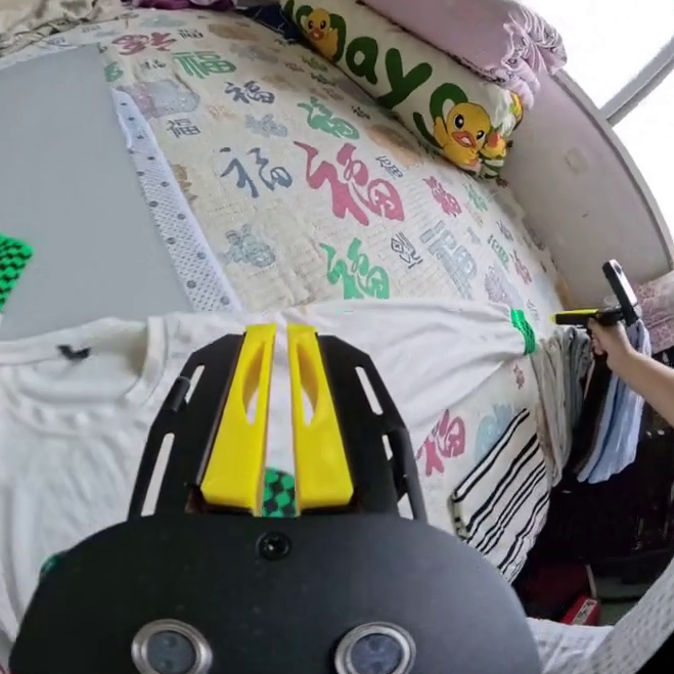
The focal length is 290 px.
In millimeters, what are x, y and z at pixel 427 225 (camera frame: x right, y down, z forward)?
(190, -222, 552)

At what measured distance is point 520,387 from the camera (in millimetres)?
542

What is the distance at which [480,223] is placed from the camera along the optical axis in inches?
28.47

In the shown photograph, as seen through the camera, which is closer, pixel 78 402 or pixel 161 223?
pixel 78 402

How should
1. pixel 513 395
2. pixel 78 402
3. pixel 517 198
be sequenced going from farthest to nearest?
pixel 517 198
pixel 513 395
pixel 78 402

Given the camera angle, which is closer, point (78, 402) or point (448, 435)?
point (78, 402)

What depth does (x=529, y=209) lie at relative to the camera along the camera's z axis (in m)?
1.05

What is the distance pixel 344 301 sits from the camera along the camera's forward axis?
37.2 centimetres

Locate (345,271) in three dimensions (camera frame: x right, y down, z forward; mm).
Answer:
(13, -90, 391)

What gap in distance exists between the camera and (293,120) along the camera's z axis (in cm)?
47.9

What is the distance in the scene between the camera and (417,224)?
53.4cm

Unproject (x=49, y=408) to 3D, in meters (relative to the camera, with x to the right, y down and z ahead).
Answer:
(-0.249, 0.070, 0.164)

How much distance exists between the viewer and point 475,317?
52.6cm

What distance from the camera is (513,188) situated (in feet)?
3.47

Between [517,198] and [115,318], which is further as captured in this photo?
[517,198]

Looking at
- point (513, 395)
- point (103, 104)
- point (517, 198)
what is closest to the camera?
point (103, 104)

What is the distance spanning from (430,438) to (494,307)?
0.36m

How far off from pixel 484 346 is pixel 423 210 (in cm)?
30.2

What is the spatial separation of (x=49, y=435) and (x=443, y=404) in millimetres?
474

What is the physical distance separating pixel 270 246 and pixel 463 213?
1.905 ft

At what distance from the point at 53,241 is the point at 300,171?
1.249 feet

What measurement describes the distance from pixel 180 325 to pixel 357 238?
11.51 inches

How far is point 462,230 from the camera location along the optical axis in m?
0.64
